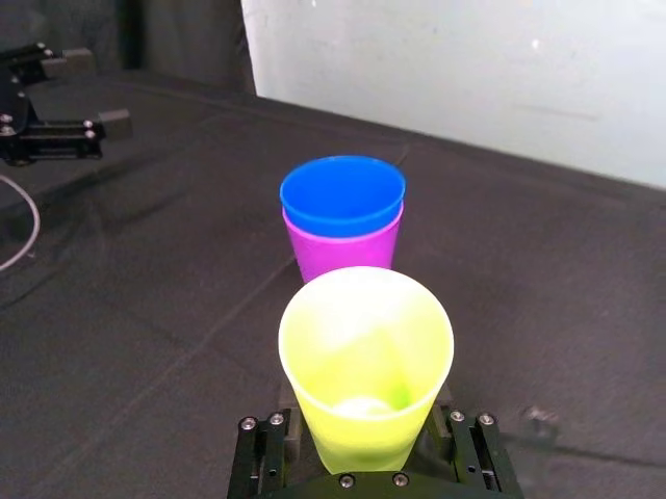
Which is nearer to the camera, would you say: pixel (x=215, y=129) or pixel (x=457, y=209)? pixel (x=457, y=209)
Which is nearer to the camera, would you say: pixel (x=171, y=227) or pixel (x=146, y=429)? pixel (x=146, y=429)
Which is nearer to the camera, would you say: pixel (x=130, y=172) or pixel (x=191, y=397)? pixel (x=191, y=397)
